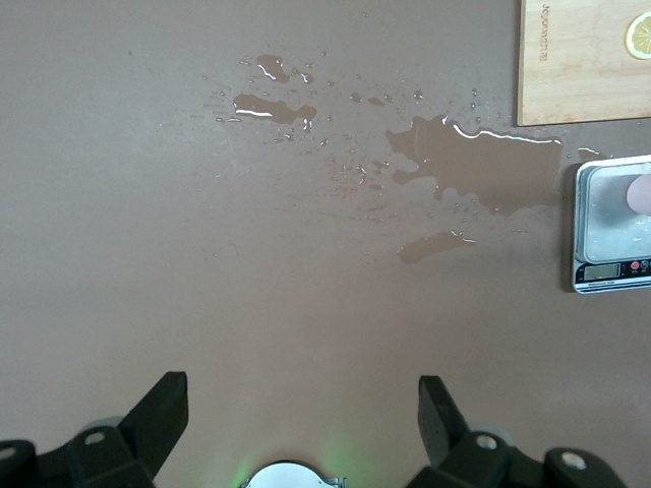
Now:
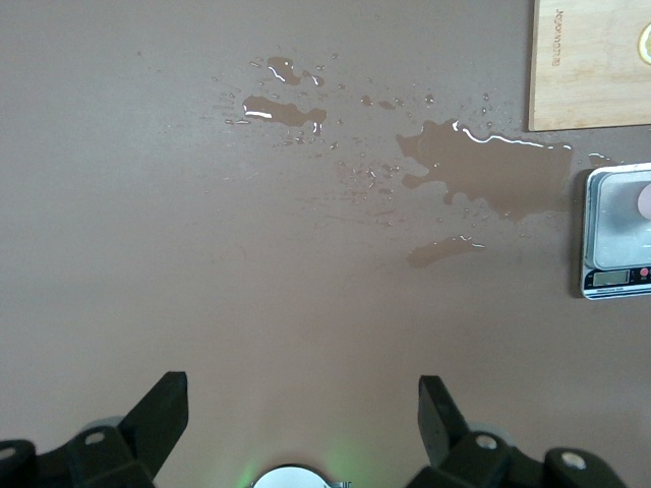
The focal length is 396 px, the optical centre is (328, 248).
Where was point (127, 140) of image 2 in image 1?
[119, 139]
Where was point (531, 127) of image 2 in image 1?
[520, 122]
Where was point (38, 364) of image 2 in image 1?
[34, 362]
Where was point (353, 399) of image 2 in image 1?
[347, 394]
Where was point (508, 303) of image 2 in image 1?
[500, 298]
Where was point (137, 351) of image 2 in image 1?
[132, 348]
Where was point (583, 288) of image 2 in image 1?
[574, 282]
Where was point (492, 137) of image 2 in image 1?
[482, 132]
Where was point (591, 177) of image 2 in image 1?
[580, 171]
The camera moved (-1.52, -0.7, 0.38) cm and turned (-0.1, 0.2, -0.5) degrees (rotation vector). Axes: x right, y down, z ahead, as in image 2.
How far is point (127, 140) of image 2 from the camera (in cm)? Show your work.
Same point in image 1: (119, 139)
Lens distortion: small
Corrected for the turn = (119, 139) rotated by (0.1, -0.2, 0.5) degrees = (118, 136)
Disparity in x = 118 - 127 = -9 px, too small to triangulate
Estimated depth ≈ 56.9 cm
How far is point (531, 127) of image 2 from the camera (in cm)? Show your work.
Same point in image 1: (520, 122)
Lens distortion: small
Corrected for the turn = (520, 122) rotated by (0.1, -0.2, 0.5) degrees = (519, 123)
Disparity in x = 519 - 531 = -12 px
Pixels from centre = 519 - 328 = 191 px
Depth = (focal length · move right - pixels from centre · move ahead) / disparity = (396 · (-1.52) - 191 · 0.38) / (-12) = (-601.92 - 72.58) / (-12) = -674.5 / (-12) = 56.2 cm
